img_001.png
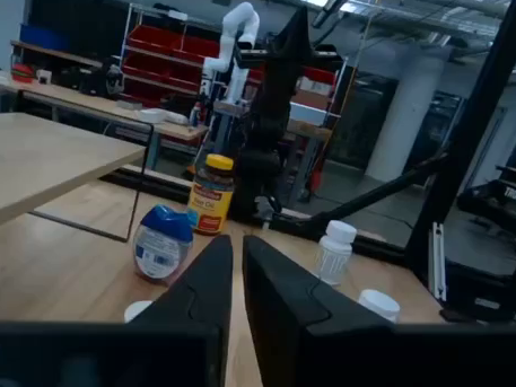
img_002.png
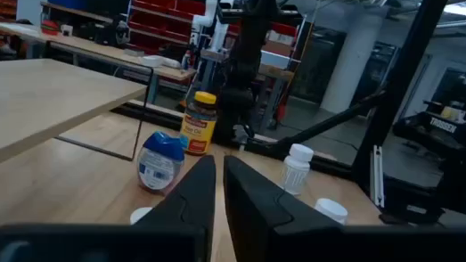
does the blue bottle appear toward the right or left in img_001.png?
left
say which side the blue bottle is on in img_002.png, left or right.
left
